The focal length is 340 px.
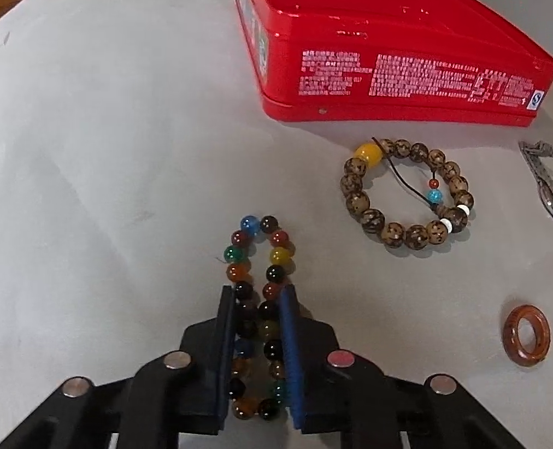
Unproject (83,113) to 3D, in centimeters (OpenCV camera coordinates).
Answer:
(-12.8, -7.3, 18.8)

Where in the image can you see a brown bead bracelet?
(407, 193)

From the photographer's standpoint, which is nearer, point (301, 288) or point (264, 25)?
point (301, 288)

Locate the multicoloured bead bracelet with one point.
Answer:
(259, 258)

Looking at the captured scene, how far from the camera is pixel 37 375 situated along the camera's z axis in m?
0.096

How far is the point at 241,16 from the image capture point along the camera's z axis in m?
0.267

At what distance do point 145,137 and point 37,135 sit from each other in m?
0.083

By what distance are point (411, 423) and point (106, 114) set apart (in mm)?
221

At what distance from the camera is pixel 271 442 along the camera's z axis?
95mm

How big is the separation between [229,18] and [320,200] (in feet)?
0.801

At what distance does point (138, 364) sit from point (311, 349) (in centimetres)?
6.5

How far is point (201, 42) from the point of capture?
0.827ft

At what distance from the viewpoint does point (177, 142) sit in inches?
6.89

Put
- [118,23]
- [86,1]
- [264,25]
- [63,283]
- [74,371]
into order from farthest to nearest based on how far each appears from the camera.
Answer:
[86,1] > [118,23] > [264,25] > [63,283] > [74,371]

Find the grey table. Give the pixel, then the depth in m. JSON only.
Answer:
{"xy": [66, 139], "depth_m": 0.173}

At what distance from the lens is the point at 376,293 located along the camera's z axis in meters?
0.132

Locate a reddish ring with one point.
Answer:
(527, 335)

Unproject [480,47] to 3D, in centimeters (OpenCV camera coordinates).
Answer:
(13.2, -11.0, 16.3)

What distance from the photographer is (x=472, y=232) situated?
15.5cm

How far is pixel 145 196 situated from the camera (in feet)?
0.498

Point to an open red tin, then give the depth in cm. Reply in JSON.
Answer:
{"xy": [393, 55], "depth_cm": 16.5}

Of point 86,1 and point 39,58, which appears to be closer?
point 39,58
